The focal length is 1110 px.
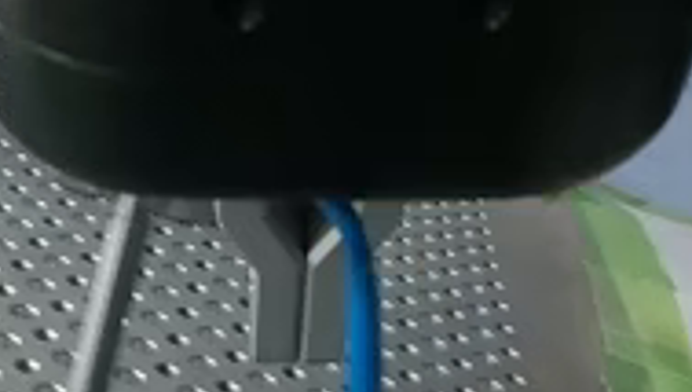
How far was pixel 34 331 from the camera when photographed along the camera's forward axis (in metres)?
0.337

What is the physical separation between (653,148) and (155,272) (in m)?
0.457

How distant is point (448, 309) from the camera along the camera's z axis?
445mm

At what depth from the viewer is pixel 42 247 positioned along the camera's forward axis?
1.279ft

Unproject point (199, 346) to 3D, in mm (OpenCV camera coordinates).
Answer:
(-48, 49, 360)

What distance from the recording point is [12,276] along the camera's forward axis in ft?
1.197

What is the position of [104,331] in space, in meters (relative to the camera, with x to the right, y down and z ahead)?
(-0.046, 0.026, 0.209)

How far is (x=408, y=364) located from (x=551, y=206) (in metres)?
0.234

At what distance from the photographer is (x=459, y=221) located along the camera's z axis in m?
0.539

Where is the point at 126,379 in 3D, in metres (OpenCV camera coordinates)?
(-0.067, 0.056, 0.333)

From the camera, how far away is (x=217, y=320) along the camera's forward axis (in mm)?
379

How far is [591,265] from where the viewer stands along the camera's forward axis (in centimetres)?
53.9

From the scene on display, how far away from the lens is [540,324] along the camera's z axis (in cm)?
45.8

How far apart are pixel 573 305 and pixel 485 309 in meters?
0.050

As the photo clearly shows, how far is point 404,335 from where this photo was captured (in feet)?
1.353
